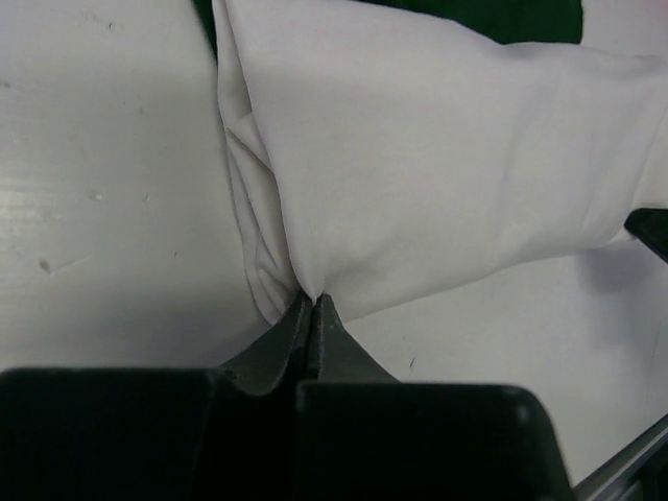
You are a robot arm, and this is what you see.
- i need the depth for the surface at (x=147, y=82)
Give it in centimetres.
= 13.3
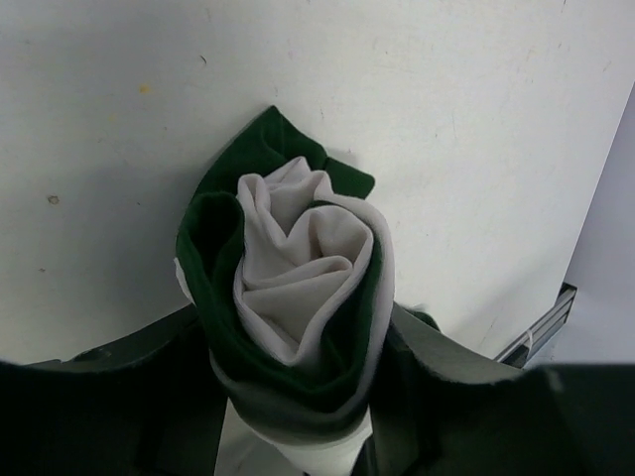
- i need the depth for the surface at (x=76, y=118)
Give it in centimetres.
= 11.1
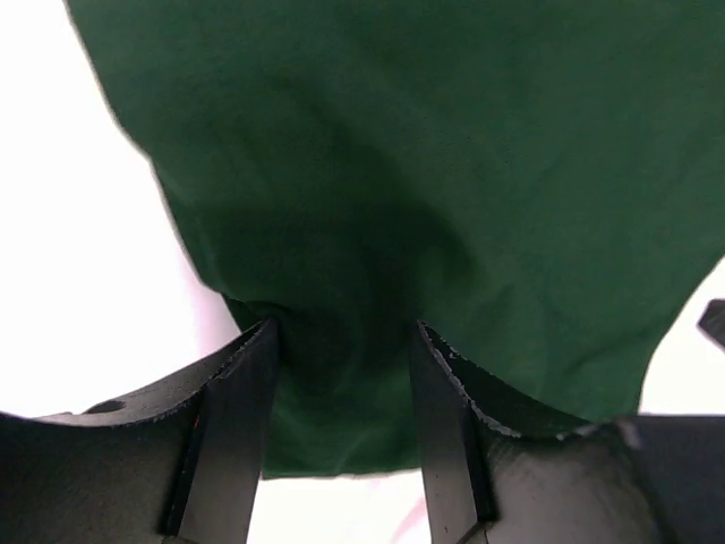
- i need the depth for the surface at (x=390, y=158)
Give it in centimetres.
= 13.5
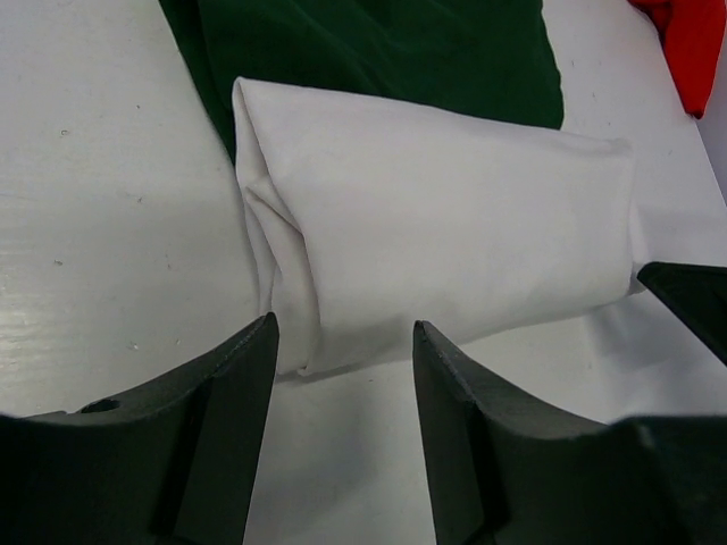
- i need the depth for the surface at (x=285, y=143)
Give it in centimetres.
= 16.1
